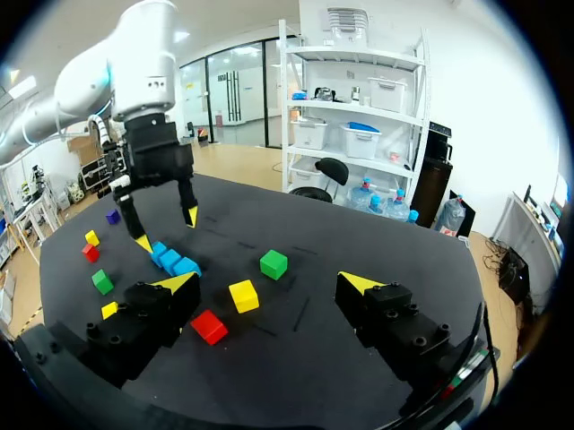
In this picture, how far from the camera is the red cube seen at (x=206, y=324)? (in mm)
The distance between the lens and the red cube seen at (x=206, y=324) is 181 mm.
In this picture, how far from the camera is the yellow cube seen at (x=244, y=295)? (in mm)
The distance between the lens and the yellow cube seen at (x=244, y=295) is 220 mm.
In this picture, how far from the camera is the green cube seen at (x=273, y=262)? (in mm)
The distance between the lens and the green cube seen at (x=273, y=262) is 269 mm.
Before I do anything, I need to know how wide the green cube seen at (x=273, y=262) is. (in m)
The breadth of the green cube seen at (x=273, y=262) is about 0.039 m.
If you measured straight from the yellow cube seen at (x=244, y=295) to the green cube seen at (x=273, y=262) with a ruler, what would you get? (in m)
The segment joining the yellow cube seen at (x=244, y=295) and the green cube seen at (x=273, y=262) has a length of 0.069 m.
